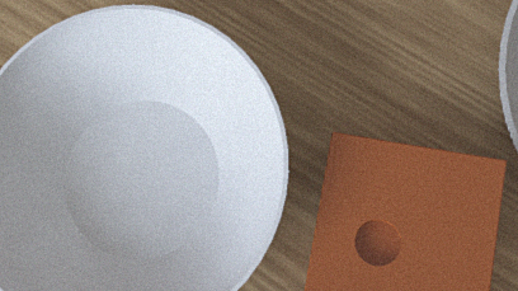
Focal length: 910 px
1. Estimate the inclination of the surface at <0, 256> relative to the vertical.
35°
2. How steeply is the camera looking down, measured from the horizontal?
77°
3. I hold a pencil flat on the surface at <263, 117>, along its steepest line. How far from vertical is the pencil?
38°
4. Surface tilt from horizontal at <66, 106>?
37°
